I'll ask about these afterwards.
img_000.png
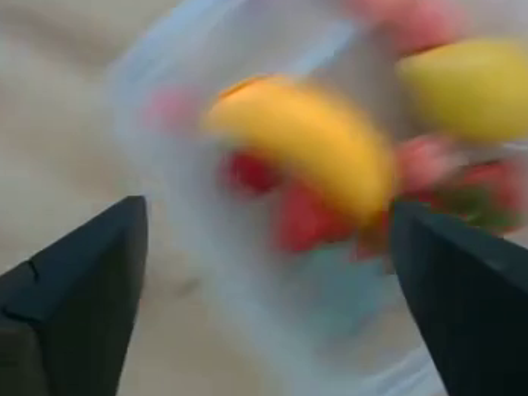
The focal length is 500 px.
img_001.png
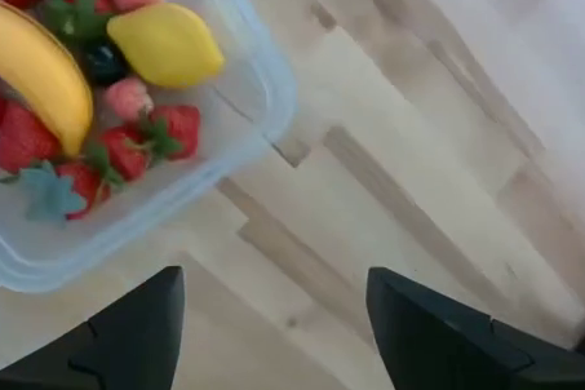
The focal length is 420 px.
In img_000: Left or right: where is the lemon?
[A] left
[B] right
B

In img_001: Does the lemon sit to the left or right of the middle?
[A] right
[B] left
B

